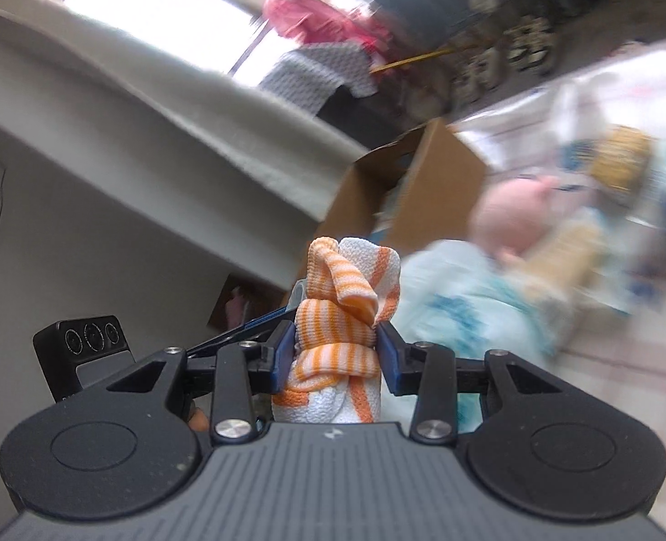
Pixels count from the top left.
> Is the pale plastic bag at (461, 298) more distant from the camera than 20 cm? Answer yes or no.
yes
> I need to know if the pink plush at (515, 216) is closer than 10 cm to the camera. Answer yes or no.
no
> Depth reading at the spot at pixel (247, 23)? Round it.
192 cm
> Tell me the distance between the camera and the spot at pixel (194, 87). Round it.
91 cm
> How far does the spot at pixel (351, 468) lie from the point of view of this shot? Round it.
5 cm
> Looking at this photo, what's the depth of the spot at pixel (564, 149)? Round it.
35 cm
